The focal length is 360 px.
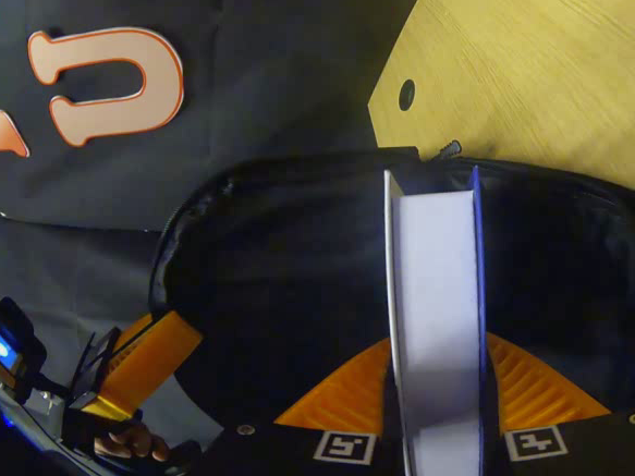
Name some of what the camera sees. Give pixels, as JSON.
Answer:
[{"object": "schoolbag", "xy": [600, 255]}]

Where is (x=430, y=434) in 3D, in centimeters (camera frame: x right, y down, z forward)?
(3.8, 9.3, 11.8)

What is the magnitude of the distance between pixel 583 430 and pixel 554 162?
29.2cm

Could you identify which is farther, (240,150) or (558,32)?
(240,150)

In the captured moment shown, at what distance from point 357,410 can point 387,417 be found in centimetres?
1.0

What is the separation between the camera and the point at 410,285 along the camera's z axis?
0.129m

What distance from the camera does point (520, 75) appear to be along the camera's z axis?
28.1 centimetres

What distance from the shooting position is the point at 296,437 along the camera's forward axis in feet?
0.261

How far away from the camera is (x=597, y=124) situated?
0.204m

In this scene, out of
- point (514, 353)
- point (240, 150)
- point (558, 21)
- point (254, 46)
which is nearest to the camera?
point (514, 353)

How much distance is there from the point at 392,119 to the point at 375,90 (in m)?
0.130

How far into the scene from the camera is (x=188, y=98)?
586mm

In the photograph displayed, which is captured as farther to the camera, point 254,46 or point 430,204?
point 254,46

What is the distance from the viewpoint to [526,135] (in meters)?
0.290

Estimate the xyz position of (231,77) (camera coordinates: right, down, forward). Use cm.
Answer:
(-17.5, -31.1, 56.2)

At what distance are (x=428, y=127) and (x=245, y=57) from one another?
0.346 meters

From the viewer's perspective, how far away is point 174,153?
0.721m

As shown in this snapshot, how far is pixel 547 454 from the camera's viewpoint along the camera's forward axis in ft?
0.176
